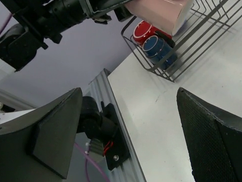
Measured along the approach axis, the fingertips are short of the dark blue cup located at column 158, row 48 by 260mm.
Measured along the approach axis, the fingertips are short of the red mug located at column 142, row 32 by 337mm.
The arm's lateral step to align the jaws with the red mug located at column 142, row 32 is 35mm right.
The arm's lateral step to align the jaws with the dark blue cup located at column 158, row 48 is 72mm right.
